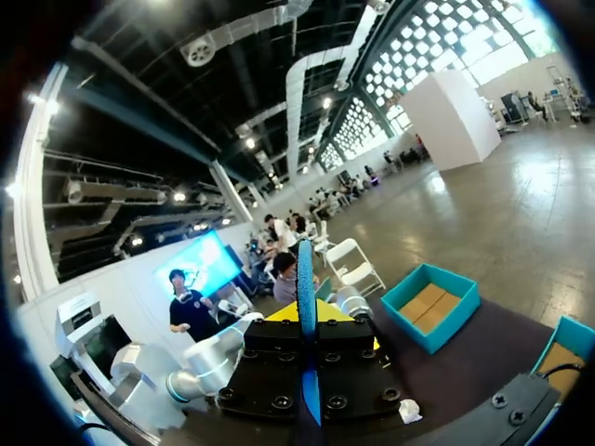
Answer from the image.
The depth of pixel (378, 307) is one hundred one centimetres.
In the depth comparison of pixel (273, 97) and pixel (190, 278), the closer one is pixel (190, 278).
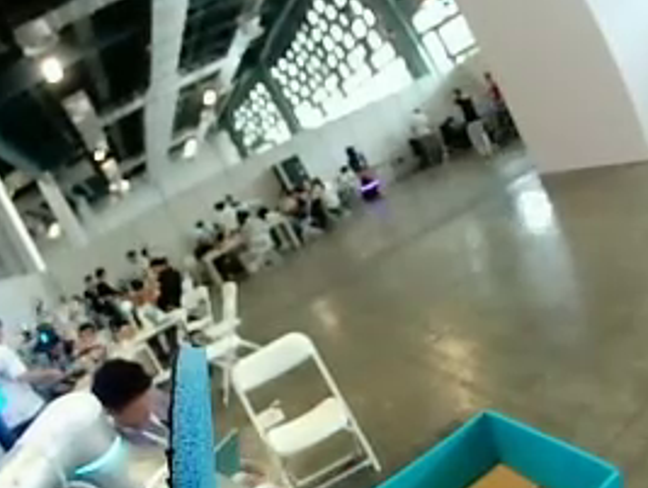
The depth of pixel (248, 244) is seven hundred ninety-two centimetres.
In the depth comparison of pixel (578, 98) and pixel (408, 76), the closer one is pixel (578, 98).
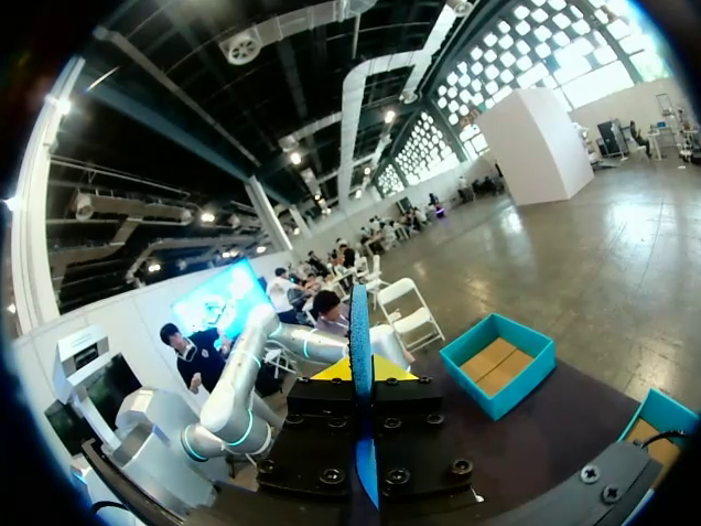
The depth of pixel (493, 256) is three hundred fifty-two centimetres.
In the depth comparison of pixel (498, 143) and pixel (183, 278), the closer one is pixel (183, 278).
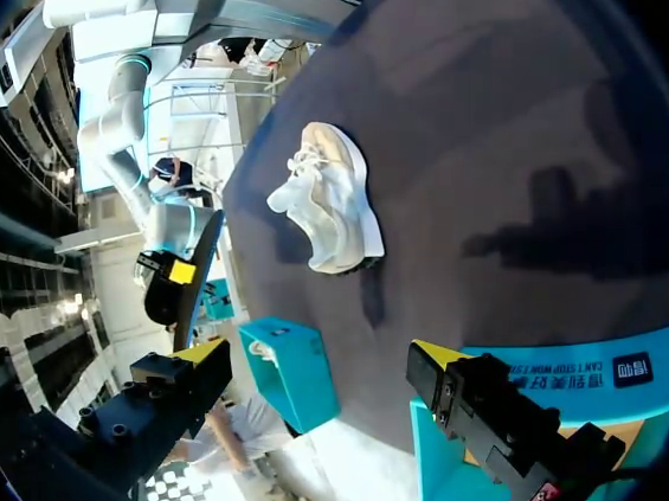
The depth of pixel (135, 319) is five hundred twenty-two centimetres.
In the depth comparison of pixel (309, 404) and pixel (258, 100), the closer one is pixel (309, 404).
